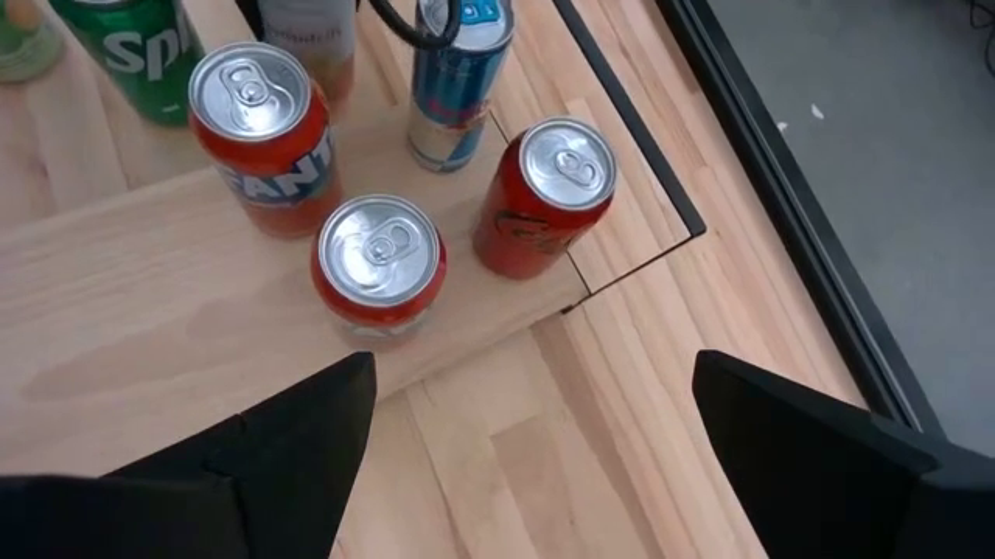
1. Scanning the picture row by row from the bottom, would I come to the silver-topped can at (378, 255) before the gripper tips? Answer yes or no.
no
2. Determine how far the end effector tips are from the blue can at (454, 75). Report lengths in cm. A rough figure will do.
22 centimeters
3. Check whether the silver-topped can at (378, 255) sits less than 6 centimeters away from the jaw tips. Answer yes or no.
no
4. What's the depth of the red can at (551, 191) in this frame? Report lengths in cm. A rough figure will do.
26 centimeters
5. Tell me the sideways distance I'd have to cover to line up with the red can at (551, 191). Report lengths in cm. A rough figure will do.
right by 2 centimeters
